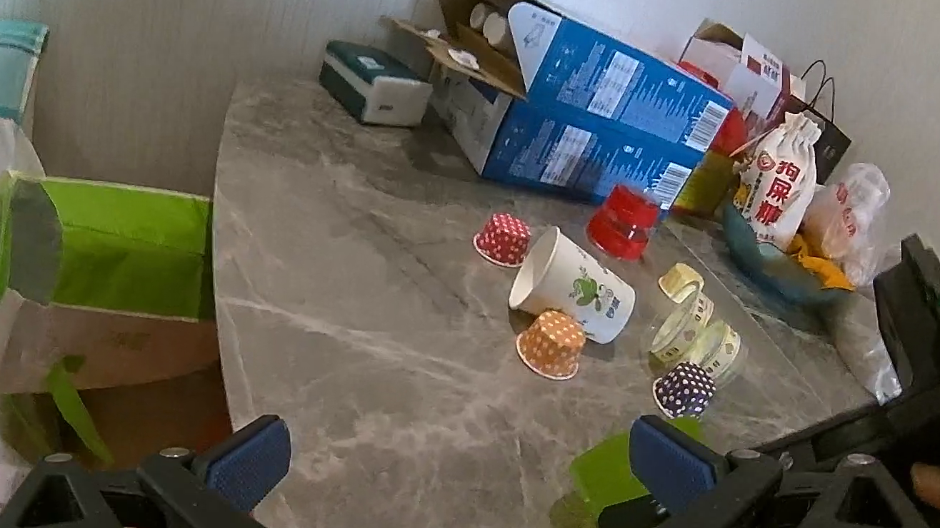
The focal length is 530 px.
**Question:** To grasp the red cup near (623,222), what opening width is needed? Tell me briefly.
**Answer:** A grasp on the red cup near (623,222) requires a jaw opening of about 59 millimetres.

**Question:** depth of the white paper cup near (559,277)
Tell me briefly.
**Answer:** The white paper cup near (559,277) is at a depth of 363 millimetres.

**Question:** Where along the depth axis is the red cup near (623,222), counting from the camera? Tell me briefly.
**Answer:** Relative to the camera, the red cup near (623,222) sits at a depth of 522 millimetres.

